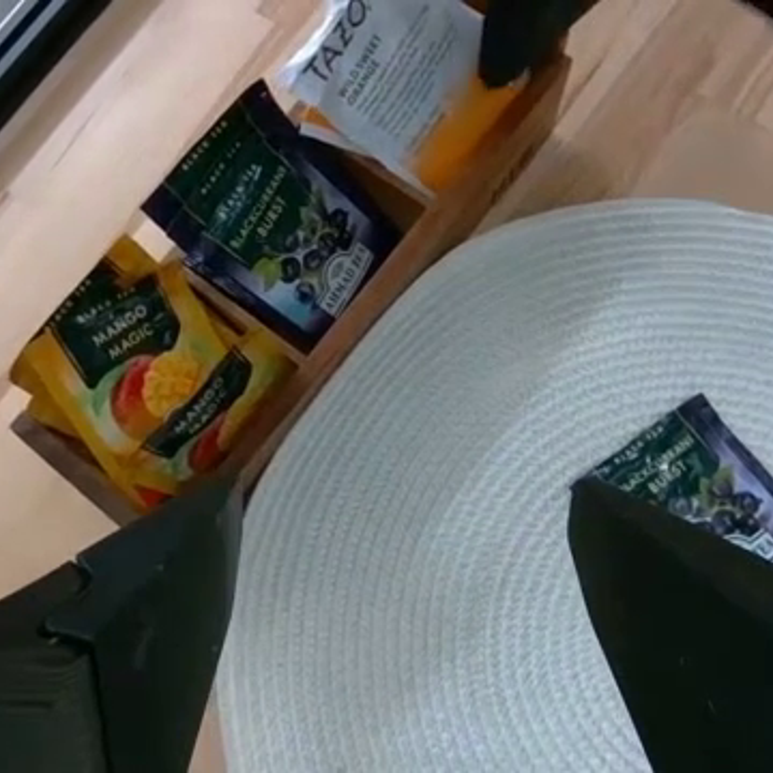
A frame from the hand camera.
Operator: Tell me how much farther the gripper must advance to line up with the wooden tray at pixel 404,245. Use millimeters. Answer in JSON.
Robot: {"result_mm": 188}
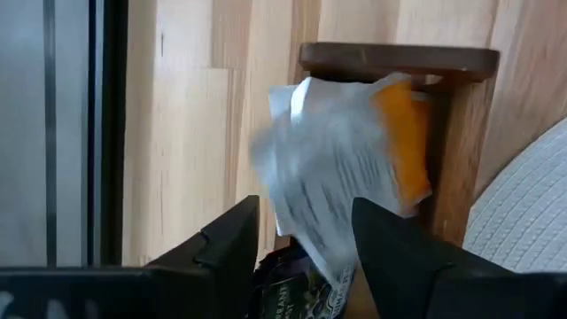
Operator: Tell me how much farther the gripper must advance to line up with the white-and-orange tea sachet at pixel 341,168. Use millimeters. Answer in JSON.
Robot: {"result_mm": 6}
